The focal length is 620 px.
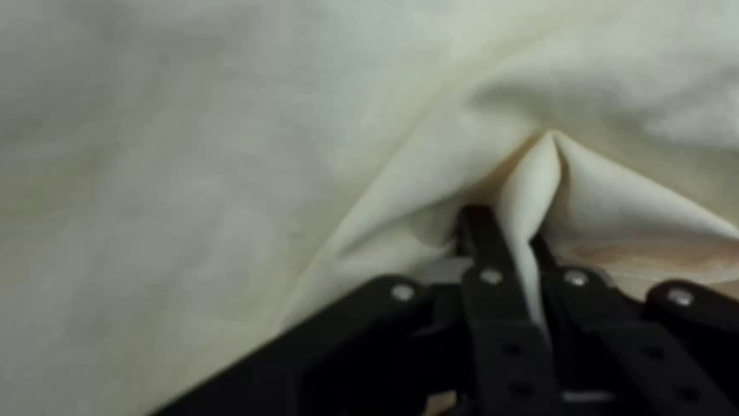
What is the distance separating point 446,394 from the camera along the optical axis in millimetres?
135

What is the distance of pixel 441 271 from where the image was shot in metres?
0.156

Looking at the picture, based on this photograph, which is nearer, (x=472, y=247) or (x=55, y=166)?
(x=472, y=247)

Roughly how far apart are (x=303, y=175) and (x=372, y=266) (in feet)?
0.120

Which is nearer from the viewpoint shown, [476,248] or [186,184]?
[476,248]

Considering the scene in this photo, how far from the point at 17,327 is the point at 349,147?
106 mm

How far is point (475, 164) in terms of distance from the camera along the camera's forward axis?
0.156 meters

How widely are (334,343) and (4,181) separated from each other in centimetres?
12.6

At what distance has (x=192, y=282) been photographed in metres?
0.177

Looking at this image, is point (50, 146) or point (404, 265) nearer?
point (404, 265)

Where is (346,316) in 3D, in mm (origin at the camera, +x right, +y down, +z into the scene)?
(-4, 19, 111)

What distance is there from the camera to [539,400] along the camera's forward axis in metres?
0.085

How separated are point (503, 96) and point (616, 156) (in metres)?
0.035

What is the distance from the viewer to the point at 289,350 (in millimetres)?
102

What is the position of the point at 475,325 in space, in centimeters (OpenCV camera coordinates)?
(1.8, 1.9, 10.3)

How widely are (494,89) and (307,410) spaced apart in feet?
0.316

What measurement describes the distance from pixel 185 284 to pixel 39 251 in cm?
4.3

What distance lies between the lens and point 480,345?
0.097 meters

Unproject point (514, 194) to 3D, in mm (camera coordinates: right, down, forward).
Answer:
(36, -4, 153)

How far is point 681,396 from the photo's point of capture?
0.282ft

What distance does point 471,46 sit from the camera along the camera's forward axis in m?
0.176
